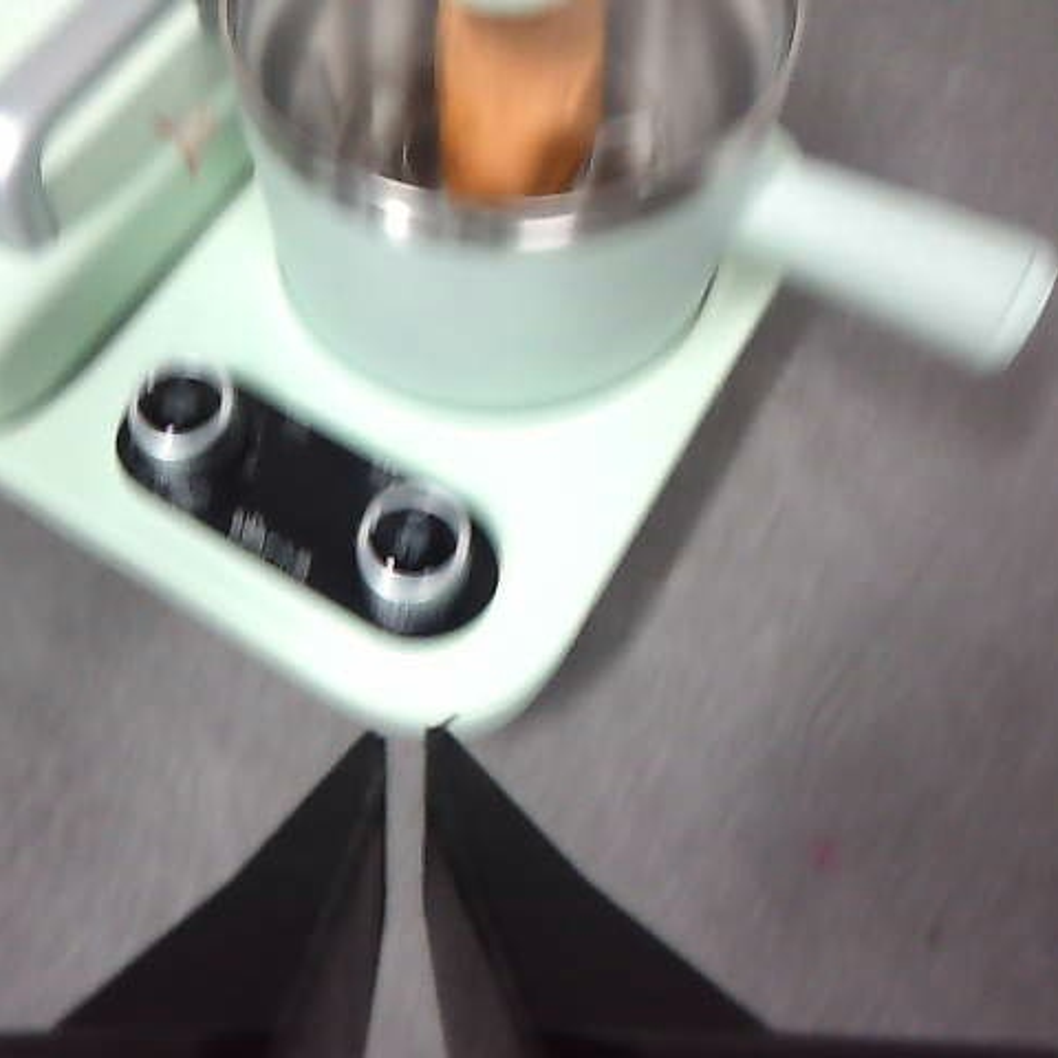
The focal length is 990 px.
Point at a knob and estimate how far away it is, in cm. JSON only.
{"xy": [415, 530], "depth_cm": 28.5}
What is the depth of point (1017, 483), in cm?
36.6
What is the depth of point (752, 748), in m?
0.329
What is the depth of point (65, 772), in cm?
33.5
